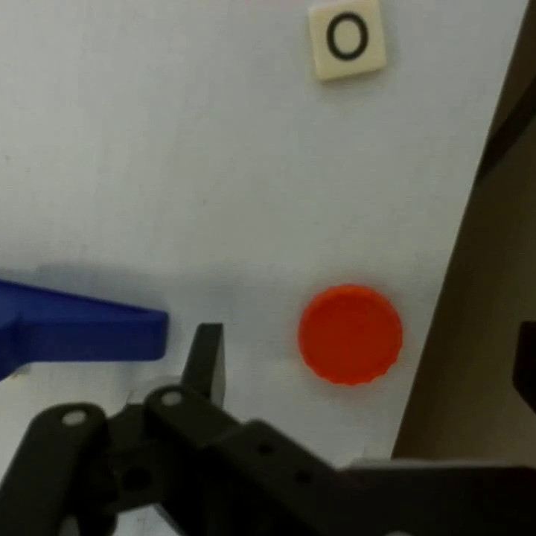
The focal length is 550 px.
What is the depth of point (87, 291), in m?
0.17
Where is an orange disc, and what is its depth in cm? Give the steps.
Location: (349, 326)
Edges: (298, 334), (402, 334)
Size in the image = 402 - 298 = 104 px
Actual size: about 3.1 cm
Distance = focal length * actual size / size in the image = 550 * 3.1 / 104 = 16.4 cm
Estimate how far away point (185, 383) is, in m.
0.12
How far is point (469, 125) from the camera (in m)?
0.15
